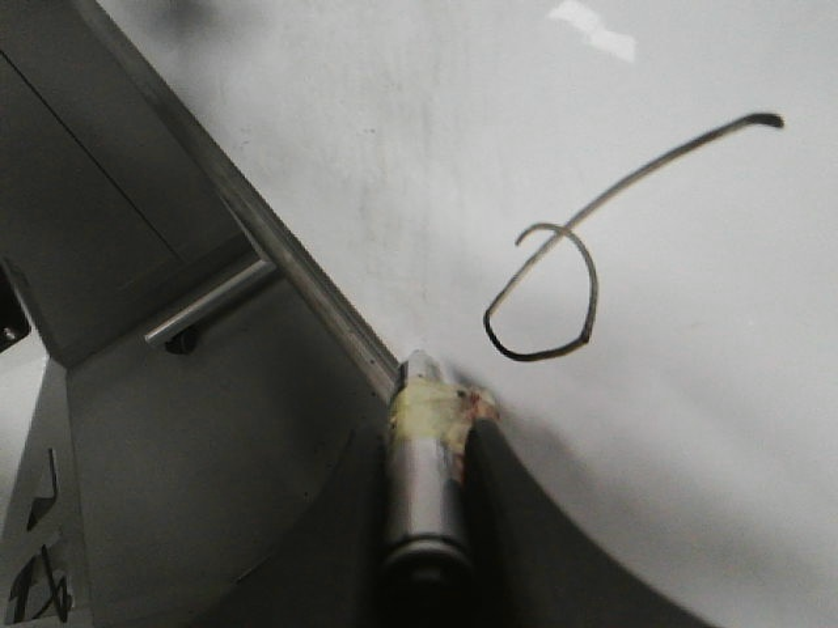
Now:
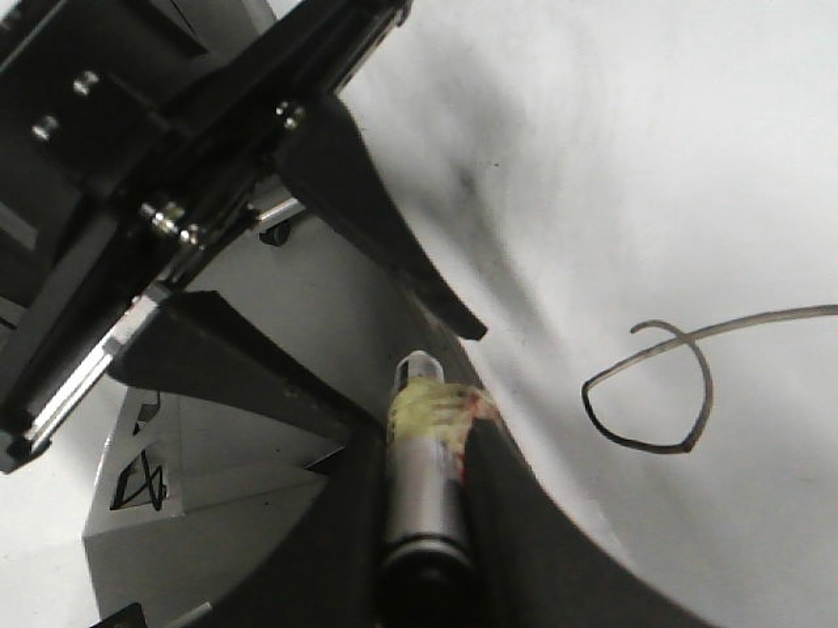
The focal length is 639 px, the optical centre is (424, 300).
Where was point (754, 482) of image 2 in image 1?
[650, 346]
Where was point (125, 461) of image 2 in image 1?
[19, 562]
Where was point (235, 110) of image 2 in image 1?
moved
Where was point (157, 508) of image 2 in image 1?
[63, 620]
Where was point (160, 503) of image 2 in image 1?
[66, 614]
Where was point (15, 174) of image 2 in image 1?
out of view
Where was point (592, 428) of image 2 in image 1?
[500, 356]
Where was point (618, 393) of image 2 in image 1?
[516, 310]
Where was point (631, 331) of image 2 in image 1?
[517, 243]
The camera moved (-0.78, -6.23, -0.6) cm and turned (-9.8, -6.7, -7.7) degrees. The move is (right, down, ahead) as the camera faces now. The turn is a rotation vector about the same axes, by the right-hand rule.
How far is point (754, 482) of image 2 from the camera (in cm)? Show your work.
In image 1: (650, 346)
Lens distortion: small
Corrected for the turn = (650, 346) rotated by (9.8, 6.7, 7.7) degrees = (736, 273)
Parallax in y = 273 - 482 = -209 px
Pixels from centre = 273 - 300 = -27 px
Depth = (focal length * move down - pixels from centre * move ahead) / parallax = (639 * (-6.23) - (-27) * (-0.6)) / (-209) = (-3980.97 - 16.2) / (-209) = -3997.17 / (-209) = 19.1 cm
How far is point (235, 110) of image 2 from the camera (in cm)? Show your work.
In image 1: it moved, so can't triangulate
Depth ~ 15.1 cm
